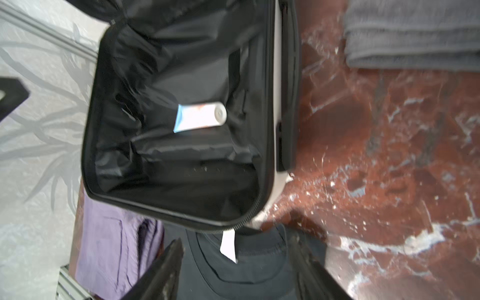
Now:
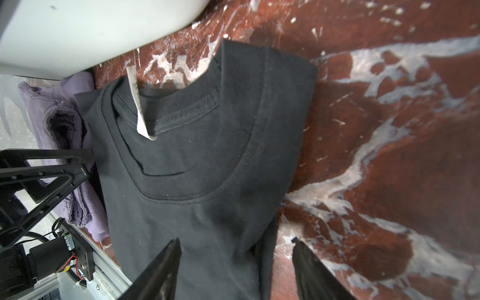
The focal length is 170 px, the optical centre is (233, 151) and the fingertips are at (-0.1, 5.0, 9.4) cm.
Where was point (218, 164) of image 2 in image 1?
[279, 286]
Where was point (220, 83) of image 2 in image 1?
[282, 244]
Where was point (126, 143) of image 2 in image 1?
[202, 253]
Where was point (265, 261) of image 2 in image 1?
out of view
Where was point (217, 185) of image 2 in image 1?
[278, 298]
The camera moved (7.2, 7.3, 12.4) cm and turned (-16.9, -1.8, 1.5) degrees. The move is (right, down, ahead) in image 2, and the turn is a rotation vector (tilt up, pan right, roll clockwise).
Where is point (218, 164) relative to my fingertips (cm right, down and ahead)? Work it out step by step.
Match in image 1: (279, 286)
Lens distortion: small
Corrected for the turn = (279, 286) rotated by (16.9, 1.8, -1.5) degrees = (279, 218)
Disparity in x = 279 - 218 = 61 px
Pixels from centre = 279 - 233 = 46 px
Depth = (focal length * move right - pixels from centre * move ahead) / disparity = (170 * 7.2 - 46 * 12.4) / 61 = (1224 - 570.4) / 61 = 653.6 / 61 = 10.7 cm
Right of the camera = (x - centre x) * depth / focal length = (218 - 233) * 10.7 / 170 = -0.9 cm
Down from the camera = (y - centre y) * depth / focal length = (164 - 151) * 10.7 / 170 = 0.8 cm
Offset = (right, down, depth) - fingertips = (-0.9, 0.8, 10.7) - (-0.1, 5.0, 9.4) = (-0.8, -4.2, 1.3) cm
Between the fingers? no
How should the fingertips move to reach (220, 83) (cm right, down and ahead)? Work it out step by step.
Match in image 1: (282, 244)
Lens distortion: small, but non-square pixels can throw off triangulation
Depth ~ 9.2 cm
Right of the camera ~ -0.7 cm
Down from the camera ~ -3.5 cm
Offset = (right, down, depth) - fingertips = (-0.7, -3.5, 9.2) - (-0.1, 5.0, 9.4) = (-0.6, -8.5, -0.2) cm
Between the fingers? no
